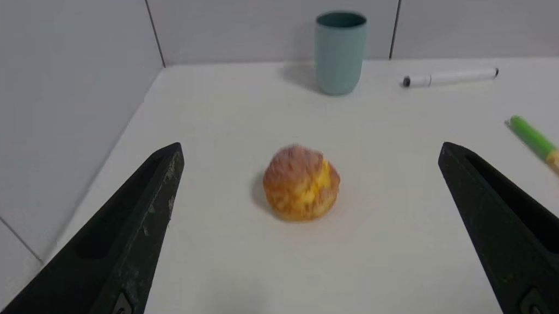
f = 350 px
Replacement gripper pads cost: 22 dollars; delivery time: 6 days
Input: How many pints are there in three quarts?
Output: 6 pints
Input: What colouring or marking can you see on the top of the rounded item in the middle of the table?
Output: Browned top with yellow patches
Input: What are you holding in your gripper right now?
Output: Nothing
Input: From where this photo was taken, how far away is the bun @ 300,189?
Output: Somewhere near 13.1 inches.
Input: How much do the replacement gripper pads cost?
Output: 22 dollars
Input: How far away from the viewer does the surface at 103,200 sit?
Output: 15.7 inches from the camera.
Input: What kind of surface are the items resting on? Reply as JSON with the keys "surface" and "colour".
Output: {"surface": "table", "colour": "white"}
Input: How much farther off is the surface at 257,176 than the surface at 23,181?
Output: That's about 3.7 inches.
